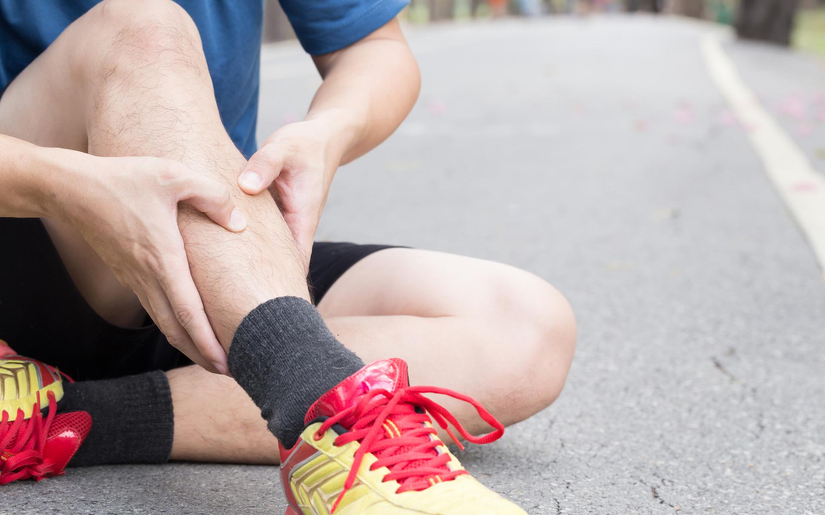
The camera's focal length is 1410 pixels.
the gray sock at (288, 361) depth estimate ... 1.07 m
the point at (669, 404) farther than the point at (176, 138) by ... 0.38 m
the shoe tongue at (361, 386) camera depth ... 1.07 m
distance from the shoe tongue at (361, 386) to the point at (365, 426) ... 0.03 m
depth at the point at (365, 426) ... 1.07 m
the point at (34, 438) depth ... 1.20 m
